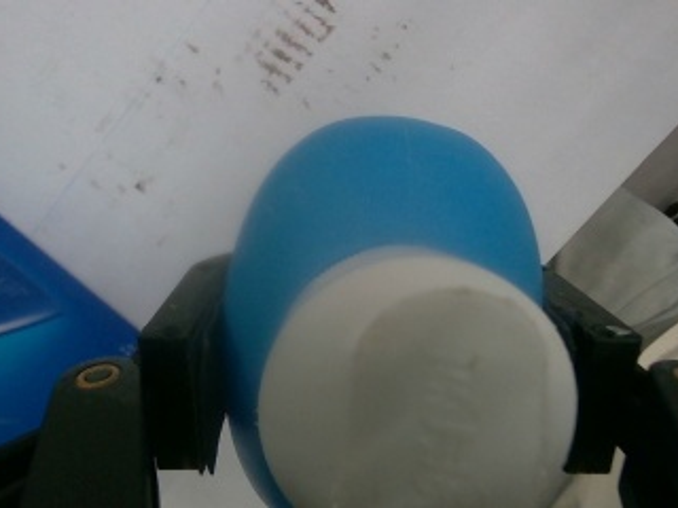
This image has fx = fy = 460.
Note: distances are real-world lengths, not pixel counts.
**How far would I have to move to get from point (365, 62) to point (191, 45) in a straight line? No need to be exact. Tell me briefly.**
Best guess: 120 mm.

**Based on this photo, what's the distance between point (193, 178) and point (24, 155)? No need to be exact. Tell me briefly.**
Roughly 124 mm in a straight line.

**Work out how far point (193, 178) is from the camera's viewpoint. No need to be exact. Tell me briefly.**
The depth is 324 mm.

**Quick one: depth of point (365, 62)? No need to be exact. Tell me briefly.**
Depth: 317 mm.

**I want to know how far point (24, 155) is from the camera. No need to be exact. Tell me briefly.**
Somewhere near 320 mm.

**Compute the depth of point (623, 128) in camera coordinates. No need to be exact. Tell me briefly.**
Roughly 327 mm from the viewpoint.

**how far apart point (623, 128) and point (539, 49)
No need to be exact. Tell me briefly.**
It's about 81 mm.

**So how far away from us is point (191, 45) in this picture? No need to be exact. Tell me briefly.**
It's about 312 mm away.

